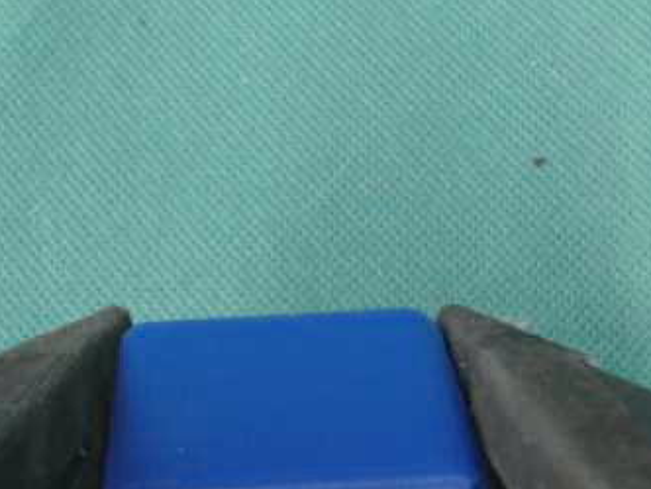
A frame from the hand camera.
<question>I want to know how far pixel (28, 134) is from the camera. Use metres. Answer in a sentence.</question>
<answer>The estimated depth of pixel (28, 134) from the camera is 0.211 m.</answer>
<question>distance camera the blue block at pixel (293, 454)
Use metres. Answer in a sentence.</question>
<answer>In camera coordinates, the blue block at pixel (293, 454) has a depth of 0.125 m.</answer>
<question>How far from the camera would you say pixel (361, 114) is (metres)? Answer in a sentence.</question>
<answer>From the lens, pixel (361, 114) is about 0.210 m away.</answer>
